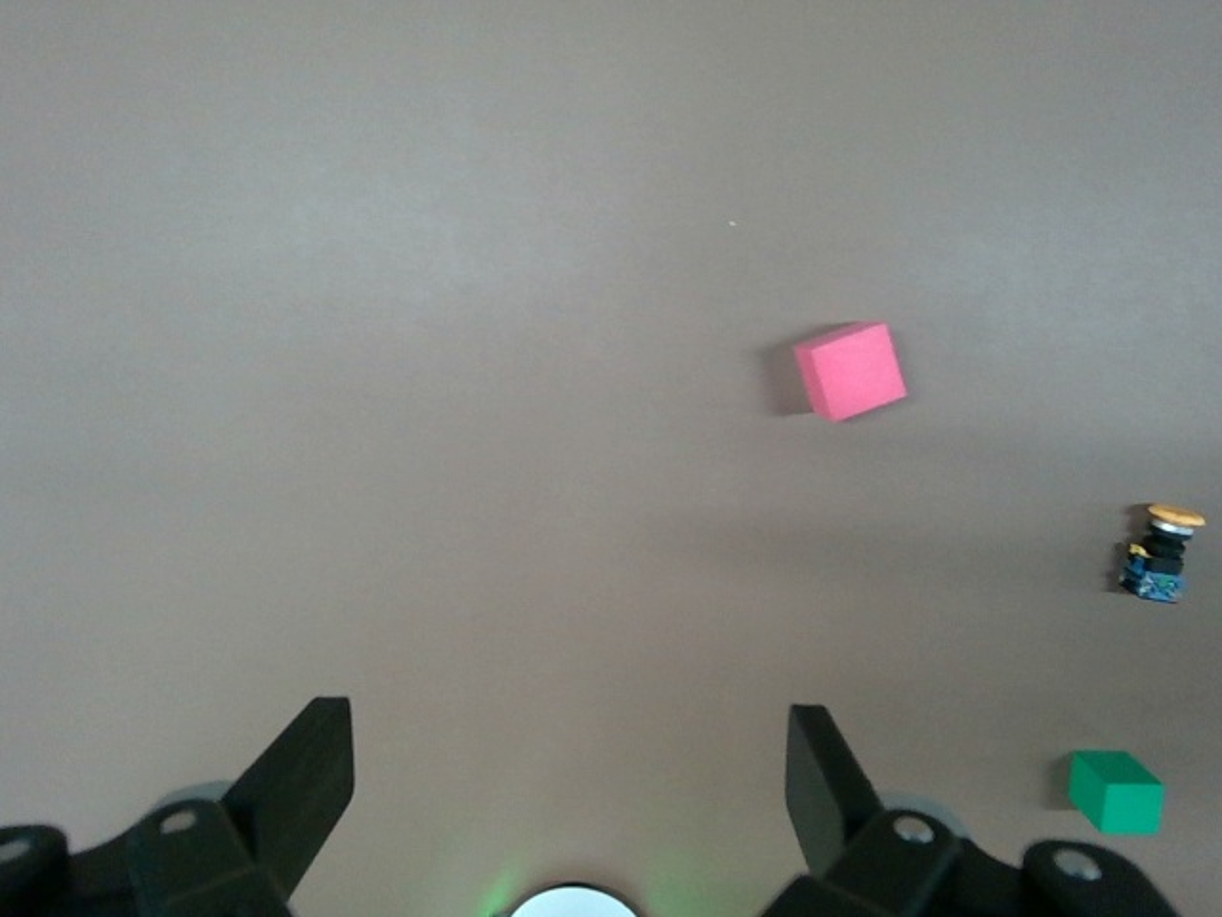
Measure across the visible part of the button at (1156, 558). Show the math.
True size ≈ 8.0 cm
Edges: (1143, 599), (1173, 508)
Size in pixels = √((1173 - 1143)² + (599 - 508)²) = 96 px
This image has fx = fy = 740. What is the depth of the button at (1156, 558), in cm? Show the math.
Depth = focal length × true size / size in pixels = 740 × 8.0 / 96 = 61.7 cm
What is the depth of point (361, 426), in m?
0.636
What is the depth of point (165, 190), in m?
0.601
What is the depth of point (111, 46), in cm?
58.1
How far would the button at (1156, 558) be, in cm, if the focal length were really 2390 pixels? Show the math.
Depth = focal length × true size / size in pixels = 2390 × 8.0 / 96 = 199.2 cm
